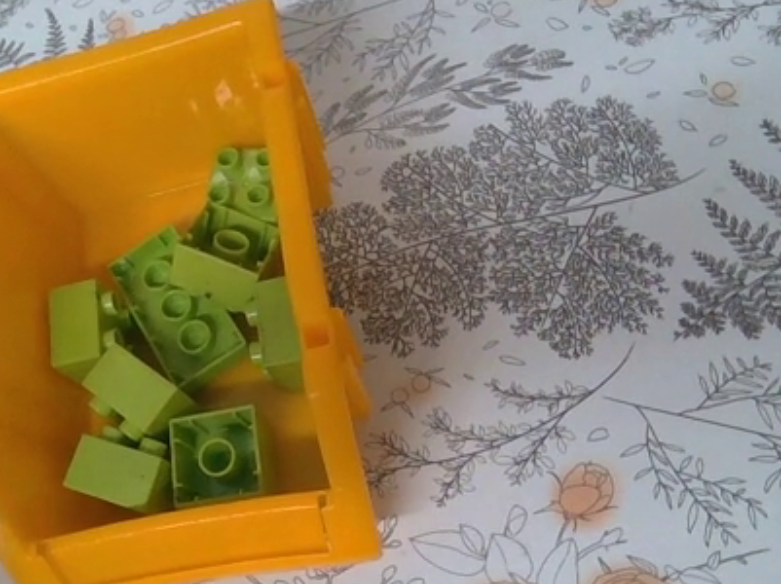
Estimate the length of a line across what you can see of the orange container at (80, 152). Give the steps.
True size: about 18.0 cm
Edge pixels: (87, 52), (180, 583)
Size in pixels = sqrt((180 - 87)^2 + (583 - 52)^2) = 539 px
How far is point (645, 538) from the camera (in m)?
0.245
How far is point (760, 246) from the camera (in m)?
0.263
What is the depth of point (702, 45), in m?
0.290
